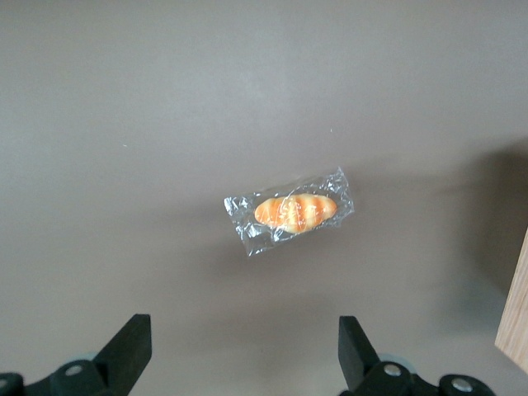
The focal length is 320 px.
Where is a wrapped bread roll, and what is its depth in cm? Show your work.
Position in the image: (295, 212)
Edges: (255, 219), (336, 209)
Apparent span = sqrt((336 - 255)^2 + (219 - 209)^2) = 82 px
True span: about 14.2 cm
Depth = focal length * true span / apparent span = 320 * 14.2 / 82 = 55.4 cm
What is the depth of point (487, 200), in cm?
56.0
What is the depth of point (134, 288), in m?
0.584
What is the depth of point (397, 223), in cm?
56.5
